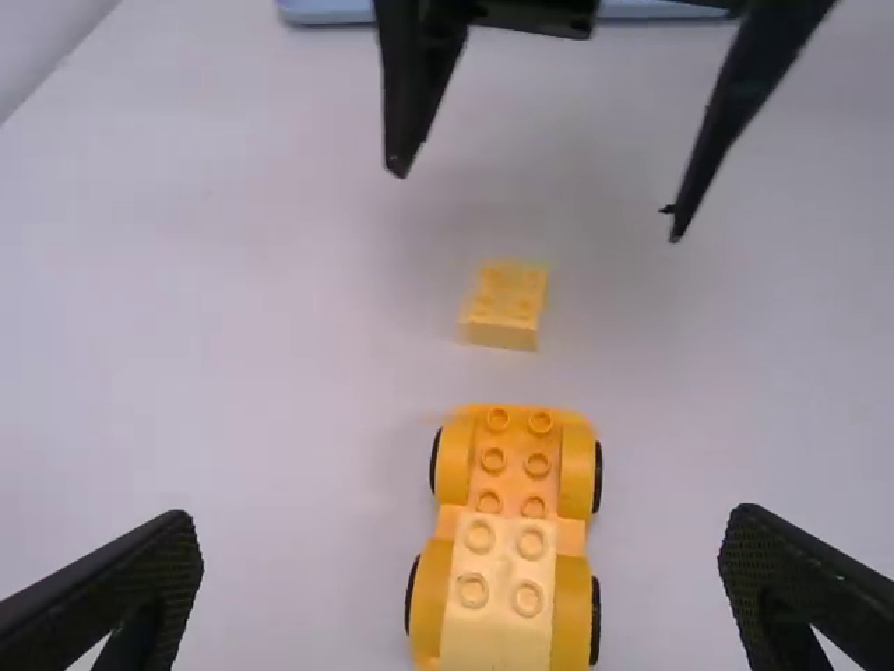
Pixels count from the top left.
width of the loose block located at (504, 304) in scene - 3.5 centimeters
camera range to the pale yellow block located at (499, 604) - 15.9 centimeters
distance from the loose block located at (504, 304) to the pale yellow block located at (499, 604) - 13.0 centimeters
